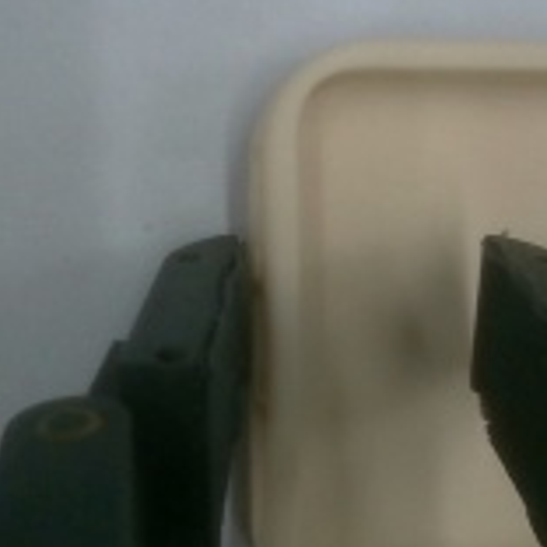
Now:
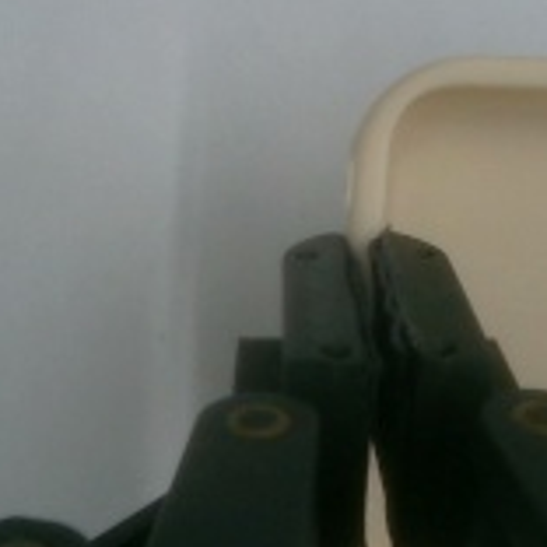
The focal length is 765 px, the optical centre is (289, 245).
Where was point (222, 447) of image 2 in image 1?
on the gripper
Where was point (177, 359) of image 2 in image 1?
hidden
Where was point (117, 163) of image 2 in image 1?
out of view
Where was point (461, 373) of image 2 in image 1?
on the gripper
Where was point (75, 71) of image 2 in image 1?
out of view
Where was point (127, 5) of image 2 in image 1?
out of view
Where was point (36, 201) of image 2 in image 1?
out of view
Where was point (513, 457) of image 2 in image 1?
on the gripper
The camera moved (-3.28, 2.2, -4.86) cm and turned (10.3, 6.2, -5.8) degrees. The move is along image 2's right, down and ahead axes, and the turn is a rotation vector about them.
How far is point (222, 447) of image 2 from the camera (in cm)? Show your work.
Match in image 1: it moves with the camera, so can't triangulate
Estimated depth ~ 6.5 cm
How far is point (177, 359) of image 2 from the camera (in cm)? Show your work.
Match in image 1: hidden, so can't triangulate
Estimated depth ~ 14.4 cm
